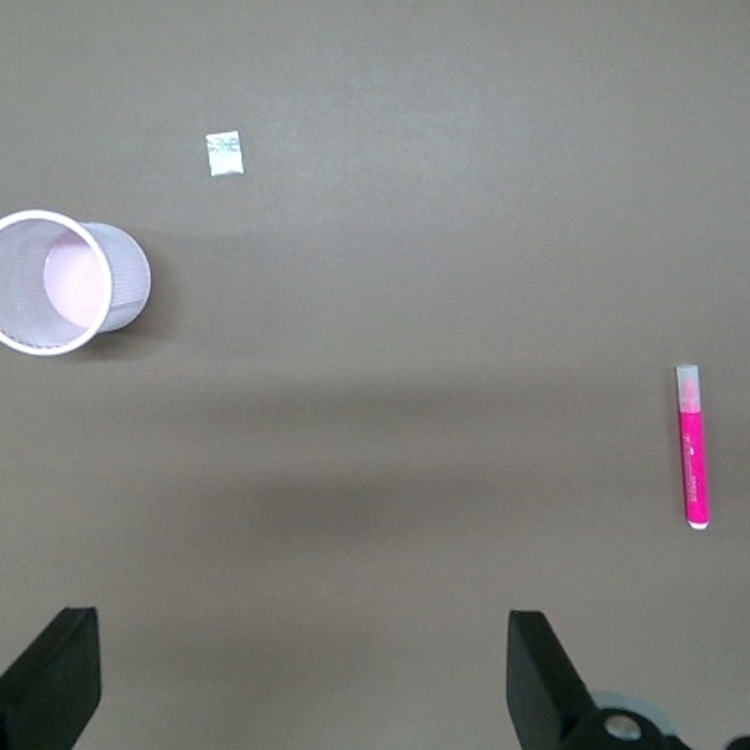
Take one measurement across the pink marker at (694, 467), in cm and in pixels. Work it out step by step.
Real span ≈ 13.3 cm
Opposite edges: (686, 365), (700, 529)
Span in the image = √((700 − 686)² + (529 − 365)²) = 165 px
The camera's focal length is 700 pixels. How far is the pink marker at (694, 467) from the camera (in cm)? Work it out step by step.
Depth = focal length × real span / span in the image = 700 × 13.3 / 165 = 56.4 cm
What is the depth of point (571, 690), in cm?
11.6
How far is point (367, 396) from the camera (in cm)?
54.2
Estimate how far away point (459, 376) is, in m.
0.539
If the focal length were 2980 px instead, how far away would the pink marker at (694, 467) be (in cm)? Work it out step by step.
Depth = focal length × real span / span in the image = 2980 × 13.3 / 165 = 240.2 cm
